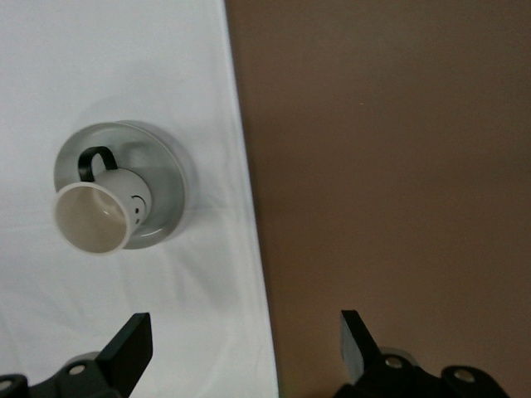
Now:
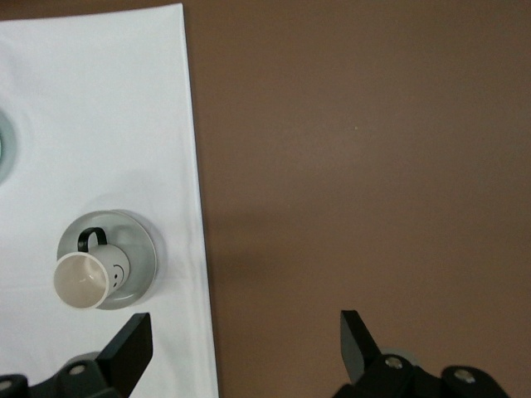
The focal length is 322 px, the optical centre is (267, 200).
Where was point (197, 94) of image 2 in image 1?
out of view
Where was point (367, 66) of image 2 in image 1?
out of view
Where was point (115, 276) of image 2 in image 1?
[136, 211]
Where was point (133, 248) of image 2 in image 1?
[152, 172]
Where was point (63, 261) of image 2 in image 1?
[64, 195]
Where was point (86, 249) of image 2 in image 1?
[92, 178]
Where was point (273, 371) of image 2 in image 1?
[335, 307]
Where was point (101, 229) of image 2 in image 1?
[107, 148]
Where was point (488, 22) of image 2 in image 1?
out of view
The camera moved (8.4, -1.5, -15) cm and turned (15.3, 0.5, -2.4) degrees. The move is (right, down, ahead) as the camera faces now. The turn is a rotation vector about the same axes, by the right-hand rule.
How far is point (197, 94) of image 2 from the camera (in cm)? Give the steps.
Match in image 1: out of view, so can't triangulate
Depth by eye: about 56.6 cm
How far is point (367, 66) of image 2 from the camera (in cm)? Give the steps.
Match in image 1: out of view, so can't triangulate
Depth by eye: about 54.7 cm
